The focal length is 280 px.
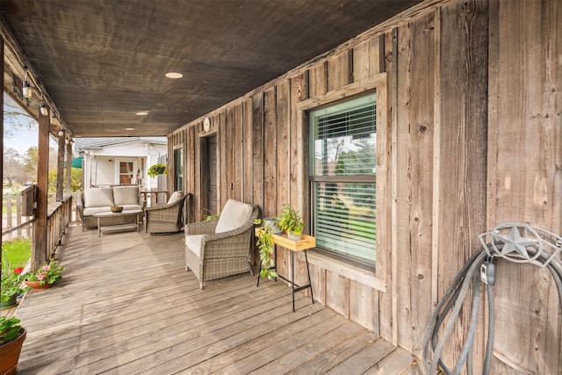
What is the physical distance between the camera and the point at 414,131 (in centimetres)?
190

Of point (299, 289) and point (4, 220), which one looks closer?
point (299, 289)

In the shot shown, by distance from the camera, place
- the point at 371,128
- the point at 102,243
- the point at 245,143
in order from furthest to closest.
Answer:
the point at 102,243 > the point at 245,143 > the point at 371,128

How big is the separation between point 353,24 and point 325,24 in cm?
21

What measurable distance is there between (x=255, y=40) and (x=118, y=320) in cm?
265

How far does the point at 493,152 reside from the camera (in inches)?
60.0

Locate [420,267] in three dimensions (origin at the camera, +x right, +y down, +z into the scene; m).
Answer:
(0.95, 0.55, 1.89)

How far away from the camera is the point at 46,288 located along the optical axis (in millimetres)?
3020

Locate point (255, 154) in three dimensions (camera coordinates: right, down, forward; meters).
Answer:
(-0.34, -0.45, 3.71)

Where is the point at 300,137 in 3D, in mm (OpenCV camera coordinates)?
(207, -525, 2887)

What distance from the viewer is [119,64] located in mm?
2793

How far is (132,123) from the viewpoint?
624 cm

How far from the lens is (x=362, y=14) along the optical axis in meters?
1.91

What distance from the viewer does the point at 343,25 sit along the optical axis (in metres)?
2.07

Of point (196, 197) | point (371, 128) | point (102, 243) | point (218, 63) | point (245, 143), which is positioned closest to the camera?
point (371, 128)

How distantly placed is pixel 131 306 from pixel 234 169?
7.48 ft

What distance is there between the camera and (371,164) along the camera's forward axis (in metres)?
2.30

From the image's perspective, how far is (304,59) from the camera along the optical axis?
267 centimetres

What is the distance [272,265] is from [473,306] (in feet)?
7.32

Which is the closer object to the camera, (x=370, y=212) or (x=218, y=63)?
(x=370, y=212)

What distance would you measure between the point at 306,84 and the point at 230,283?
2.36 metres

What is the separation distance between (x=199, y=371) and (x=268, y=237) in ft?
4.49

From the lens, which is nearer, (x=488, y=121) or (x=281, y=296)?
(x=488, y=121)
